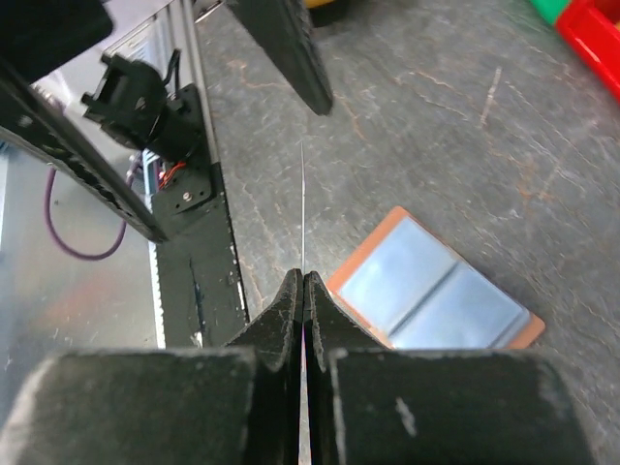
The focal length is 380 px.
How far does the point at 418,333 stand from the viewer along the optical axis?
1.069ft

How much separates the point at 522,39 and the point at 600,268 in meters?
0.234

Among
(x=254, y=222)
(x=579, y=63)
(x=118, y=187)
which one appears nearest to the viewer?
(x=118, y=187)

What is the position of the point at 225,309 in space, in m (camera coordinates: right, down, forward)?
(-0.094, 0.086, 0.430)

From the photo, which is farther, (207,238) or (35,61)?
(207,238)

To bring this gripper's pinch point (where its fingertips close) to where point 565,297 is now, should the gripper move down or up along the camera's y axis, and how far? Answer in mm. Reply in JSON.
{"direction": "down", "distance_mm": 33}

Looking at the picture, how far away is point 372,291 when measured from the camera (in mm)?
339

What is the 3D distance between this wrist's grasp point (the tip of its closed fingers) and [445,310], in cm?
21.4

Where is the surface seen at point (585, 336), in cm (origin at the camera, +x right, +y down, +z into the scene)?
(21.2, 7.9, 28.8)

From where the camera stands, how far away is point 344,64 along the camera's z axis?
0.457m

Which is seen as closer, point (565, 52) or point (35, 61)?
point (35, 61)

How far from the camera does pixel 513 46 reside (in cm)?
37.4

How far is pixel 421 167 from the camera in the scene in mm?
380

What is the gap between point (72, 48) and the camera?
140 mm

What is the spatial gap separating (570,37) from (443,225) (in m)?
0.192

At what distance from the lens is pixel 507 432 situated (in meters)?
0.029

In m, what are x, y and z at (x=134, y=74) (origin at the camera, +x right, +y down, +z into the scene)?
(-0.187, -0.171, 0.403)

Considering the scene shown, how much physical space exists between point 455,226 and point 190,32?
1.710 ft

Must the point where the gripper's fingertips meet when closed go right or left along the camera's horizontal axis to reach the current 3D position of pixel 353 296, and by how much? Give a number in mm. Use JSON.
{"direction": "right", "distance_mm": 42}

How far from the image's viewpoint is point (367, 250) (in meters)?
0.356

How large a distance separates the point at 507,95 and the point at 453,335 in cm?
23.5

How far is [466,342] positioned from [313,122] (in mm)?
291

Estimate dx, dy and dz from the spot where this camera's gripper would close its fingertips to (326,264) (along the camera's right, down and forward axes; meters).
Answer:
(0.021, 0.015, 0.245)

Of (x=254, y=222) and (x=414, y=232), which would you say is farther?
(x=254, y=222)

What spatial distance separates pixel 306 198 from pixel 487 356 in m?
0.398

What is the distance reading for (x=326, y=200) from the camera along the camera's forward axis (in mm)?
416

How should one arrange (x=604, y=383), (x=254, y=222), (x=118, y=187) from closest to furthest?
(x=118, y=187) → (x=604, y=383) → (x=254, y=222)
